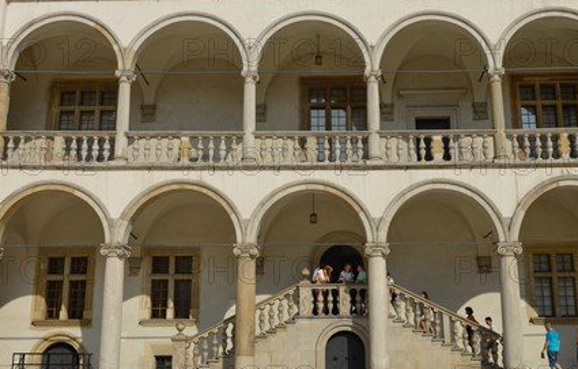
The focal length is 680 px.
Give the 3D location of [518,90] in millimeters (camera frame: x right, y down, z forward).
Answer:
(6356, -2595, 18459)

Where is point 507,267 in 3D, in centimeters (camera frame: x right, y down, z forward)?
(490, 186, 1492)

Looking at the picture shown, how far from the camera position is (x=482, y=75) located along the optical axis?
58.4 feet

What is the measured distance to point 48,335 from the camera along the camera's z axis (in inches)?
704

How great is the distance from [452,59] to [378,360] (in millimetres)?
8877

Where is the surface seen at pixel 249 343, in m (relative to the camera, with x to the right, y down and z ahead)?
(-0.87, 3.51, 14.93)

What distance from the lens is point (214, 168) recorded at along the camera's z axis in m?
15.9

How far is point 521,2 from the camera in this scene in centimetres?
1647

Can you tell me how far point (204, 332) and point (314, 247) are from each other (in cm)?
407

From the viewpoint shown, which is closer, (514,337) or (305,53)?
(514,337)

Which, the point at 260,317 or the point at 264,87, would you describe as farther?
the point at 264,87

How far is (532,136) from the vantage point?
59.6 feet

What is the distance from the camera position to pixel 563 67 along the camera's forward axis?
56.9 ft

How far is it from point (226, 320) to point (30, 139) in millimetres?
6635

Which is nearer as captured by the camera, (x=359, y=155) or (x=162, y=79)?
(x=359, y=155)

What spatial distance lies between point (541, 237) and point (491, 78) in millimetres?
4694

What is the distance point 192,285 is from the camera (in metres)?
18.1

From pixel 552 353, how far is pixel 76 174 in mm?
11709

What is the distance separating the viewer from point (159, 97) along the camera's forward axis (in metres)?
19.3

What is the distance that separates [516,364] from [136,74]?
11.8 m

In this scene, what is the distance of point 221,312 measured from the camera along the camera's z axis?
17.9 metres
